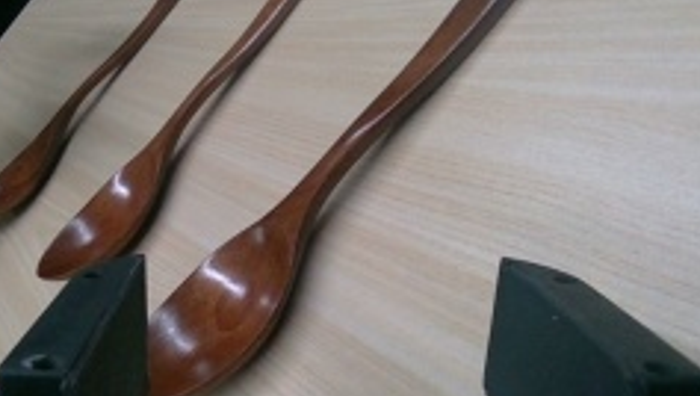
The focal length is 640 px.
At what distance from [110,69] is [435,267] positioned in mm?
257

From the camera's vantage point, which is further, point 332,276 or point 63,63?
point 63,63

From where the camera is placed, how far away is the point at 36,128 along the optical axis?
1.253 ft

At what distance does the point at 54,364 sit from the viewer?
0.212 feet

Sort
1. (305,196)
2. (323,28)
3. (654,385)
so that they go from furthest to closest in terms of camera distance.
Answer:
(323,28)
(305,196)
(654,385)

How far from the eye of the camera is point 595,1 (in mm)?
187

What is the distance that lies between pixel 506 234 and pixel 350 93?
88 millimetres

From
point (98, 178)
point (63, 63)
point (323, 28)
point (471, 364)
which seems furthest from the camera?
point (63, 63)

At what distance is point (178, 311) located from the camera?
0.184m

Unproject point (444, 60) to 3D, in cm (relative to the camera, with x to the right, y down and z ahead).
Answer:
(2.6, -3.9, 19.7)

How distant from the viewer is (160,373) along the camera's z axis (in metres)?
0.169

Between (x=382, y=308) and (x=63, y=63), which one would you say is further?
(x=63, y=63)

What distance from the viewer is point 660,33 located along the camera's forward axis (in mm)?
169

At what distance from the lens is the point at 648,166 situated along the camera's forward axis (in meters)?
0.149

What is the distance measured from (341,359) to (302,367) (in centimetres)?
1.2

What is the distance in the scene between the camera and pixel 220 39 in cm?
30.4

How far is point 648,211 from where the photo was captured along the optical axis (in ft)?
0.468

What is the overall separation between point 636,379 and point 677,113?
0.101 metres

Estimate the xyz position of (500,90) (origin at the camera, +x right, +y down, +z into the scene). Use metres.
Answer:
(0.040, -0.029, 0.186)

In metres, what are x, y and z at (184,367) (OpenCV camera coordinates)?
(-0.045, 0.046, 0.168)

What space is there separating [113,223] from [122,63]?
147 millimetres

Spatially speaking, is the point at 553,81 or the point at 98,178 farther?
the point at 98,178

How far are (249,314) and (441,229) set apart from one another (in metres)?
0.055
